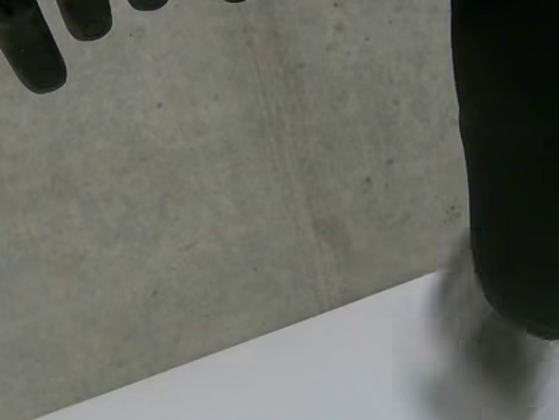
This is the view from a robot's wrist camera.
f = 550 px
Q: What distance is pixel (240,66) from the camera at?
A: approx. 67.0 centimetres
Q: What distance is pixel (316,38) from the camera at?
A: approx. 69.2 centimetres
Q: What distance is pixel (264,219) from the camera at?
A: approx. 70.2 centimetres
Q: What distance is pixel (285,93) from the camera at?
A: approx. 69.0 centimetres
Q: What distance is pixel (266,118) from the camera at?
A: approx. 68.7 centimetres
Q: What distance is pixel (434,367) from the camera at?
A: approx. 56.0 centimetres
